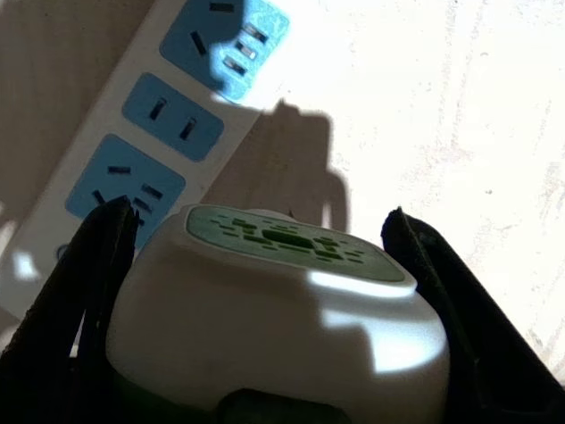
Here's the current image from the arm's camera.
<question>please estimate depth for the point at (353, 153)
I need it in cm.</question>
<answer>25.1</answer>
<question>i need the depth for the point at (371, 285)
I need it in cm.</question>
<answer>8.6</answer>
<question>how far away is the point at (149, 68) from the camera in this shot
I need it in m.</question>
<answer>0.206</answer>
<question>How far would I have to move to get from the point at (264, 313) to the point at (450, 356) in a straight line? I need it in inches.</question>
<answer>1.2</answer>
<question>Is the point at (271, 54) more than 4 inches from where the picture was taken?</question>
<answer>yep</answer>
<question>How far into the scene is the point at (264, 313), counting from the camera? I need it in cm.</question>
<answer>7.7</answer>
